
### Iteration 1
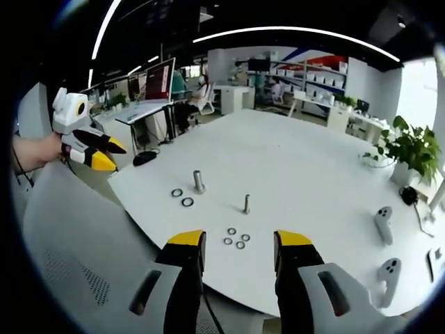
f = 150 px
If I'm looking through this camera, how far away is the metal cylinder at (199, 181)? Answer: 37.4 centimeters
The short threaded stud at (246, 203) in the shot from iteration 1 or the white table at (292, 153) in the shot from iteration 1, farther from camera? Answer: the white table

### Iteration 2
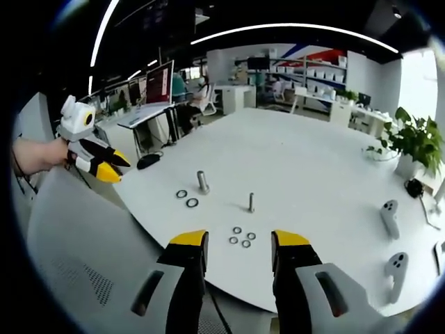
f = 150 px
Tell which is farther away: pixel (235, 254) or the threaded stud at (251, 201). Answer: the threaded stud at (251, 201)
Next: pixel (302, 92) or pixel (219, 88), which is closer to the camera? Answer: pixel (302, 92)
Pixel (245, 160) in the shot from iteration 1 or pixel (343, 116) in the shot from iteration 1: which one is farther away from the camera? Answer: pixel (343, 116) in the shot from iteration 1
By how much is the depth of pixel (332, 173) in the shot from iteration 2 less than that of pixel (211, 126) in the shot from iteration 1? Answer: 41.7 centimeters
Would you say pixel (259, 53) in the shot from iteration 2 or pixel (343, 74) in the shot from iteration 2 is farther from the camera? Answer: pixel (259, 53) in the shot from iteration 2
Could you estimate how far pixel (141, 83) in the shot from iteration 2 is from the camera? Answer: 366.6 centimeters
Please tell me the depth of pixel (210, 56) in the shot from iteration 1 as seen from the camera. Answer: 473.7 centimeters
